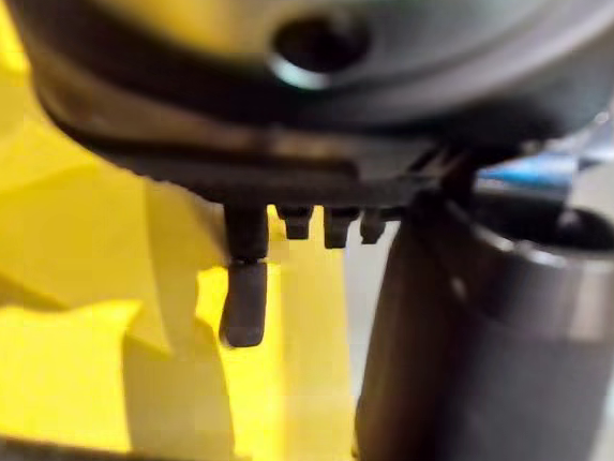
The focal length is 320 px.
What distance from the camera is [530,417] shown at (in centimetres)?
4.5

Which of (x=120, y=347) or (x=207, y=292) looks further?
(x=207, y=292)

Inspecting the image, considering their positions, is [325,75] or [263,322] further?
[263,322]

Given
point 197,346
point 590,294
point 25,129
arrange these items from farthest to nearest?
1. point 197,346
2. point 25,129
3. point 590,294

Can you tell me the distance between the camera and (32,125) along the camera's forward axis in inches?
2.50

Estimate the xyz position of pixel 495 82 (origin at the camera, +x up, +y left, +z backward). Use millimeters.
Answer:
(21, -26, -46)

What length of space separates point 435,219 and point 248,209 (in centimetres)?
6.2

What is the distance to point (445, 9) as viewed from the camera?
0.04 metres

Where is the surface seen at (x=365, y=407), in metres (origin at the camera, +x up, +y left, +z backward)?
(-0.038, -0.013, -0.065)

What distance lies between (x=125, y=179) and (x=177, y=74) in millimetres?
44

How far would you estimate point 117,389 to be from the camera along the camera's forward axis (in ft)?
0.23

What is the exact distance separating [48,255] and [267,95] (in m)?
0.05

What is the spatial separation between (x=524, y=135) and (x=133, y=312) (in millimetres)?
87

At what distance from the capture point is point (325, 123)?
0.05m

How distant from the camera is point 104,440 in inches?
2.51

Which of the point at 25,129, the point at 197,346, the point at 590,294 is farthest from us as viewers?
the point at 197,346

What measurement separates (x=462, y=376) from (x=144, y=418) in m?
0.07

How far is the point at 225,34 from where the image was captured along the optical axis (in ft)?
0.14

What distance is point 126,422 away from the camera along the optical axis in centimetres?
6.9

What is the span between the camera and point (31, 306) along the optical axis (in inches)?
2.25

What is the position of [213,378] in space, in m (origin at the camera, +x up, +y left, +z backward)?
(-0.048, 0.030, -0.100)

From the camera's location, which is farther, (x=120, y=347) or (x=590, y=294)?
(x=120, y=347)

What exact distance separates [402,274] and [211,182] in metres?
0.04
